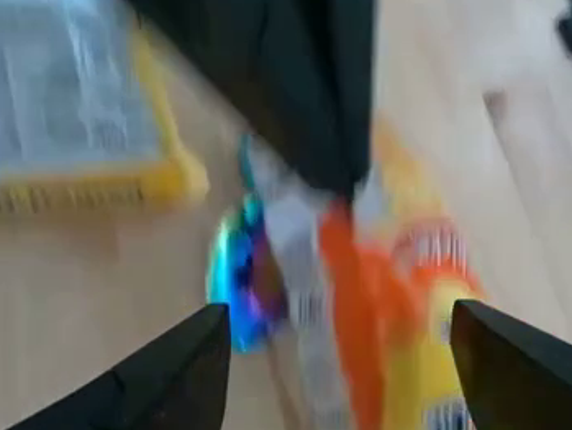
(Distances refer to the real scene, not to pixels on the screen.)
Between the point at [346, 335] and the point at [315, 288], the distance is 1.3 cm.
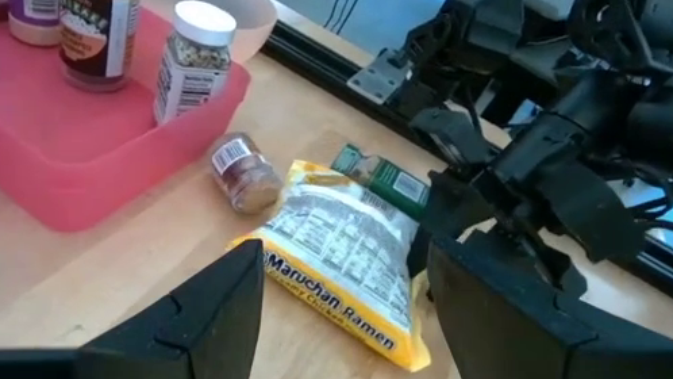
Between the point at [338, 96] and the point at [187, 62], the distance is 24.6 cm.
